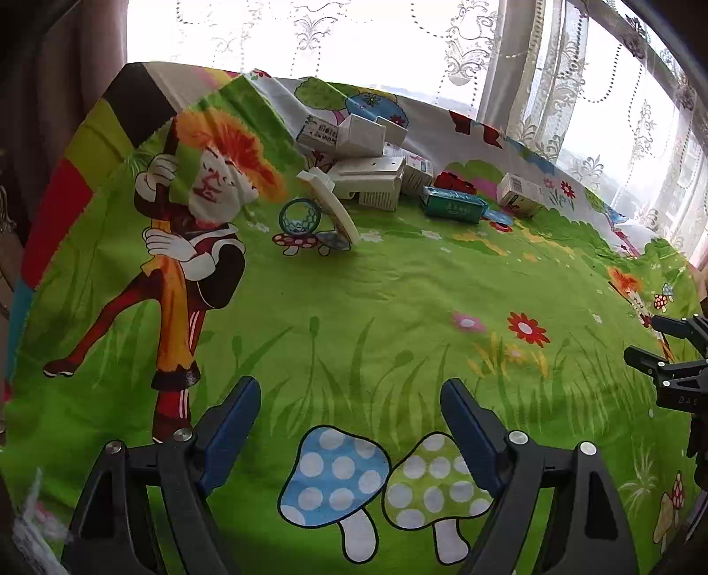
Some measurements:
> Looking at this photo, what's the depth of point (273, 180)? Use centimetres. Leave out the unit.
23.6
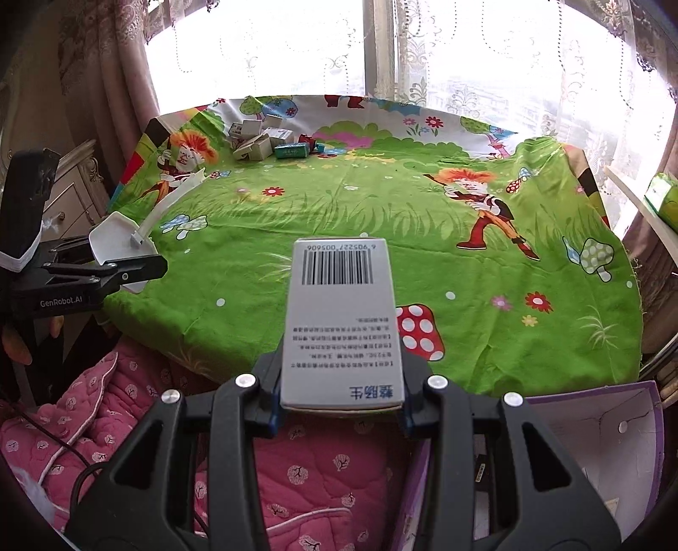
> Looking at this photo, what's the depth of point (271, 117)? Use centimetres. Leave out the unit.
54.6
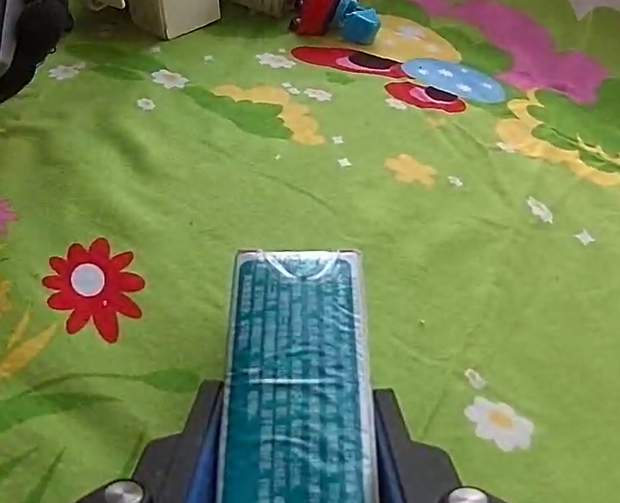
> Looking at this photo, what's the depth of point (412, 295)? Use centimetres. Leave out the unit.
15.7
